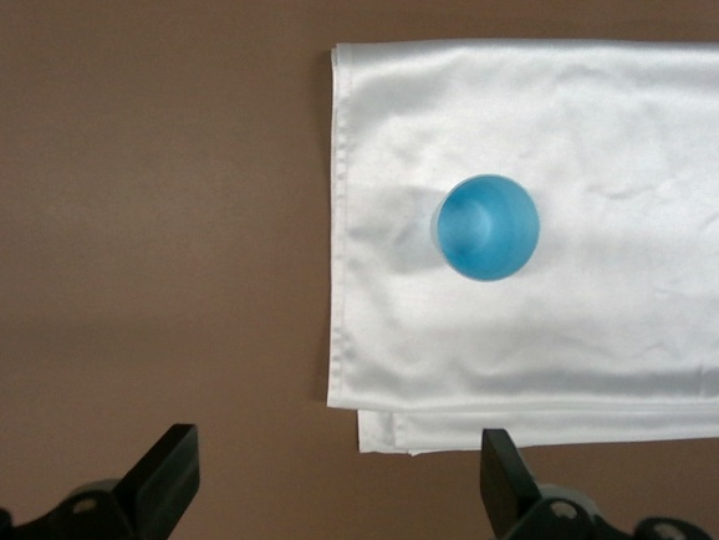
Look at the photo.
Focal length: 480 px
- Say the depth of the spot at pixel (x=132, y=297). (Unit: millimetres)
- Approximately 424 millimetres
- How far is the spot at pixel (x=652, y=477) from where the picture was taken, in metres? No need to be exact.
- Approximately 0.45 metres
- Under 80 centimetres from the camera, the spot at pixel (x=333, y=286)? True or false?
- True
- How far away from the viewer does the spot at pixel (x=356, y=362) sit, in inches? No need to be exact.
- Approximately 17 inches
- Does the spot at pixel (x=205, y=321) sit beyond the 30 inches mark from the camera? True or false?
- False
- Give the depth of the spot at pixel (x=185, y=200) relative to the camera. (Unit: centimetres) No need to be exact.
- Approximately 42 centimetres
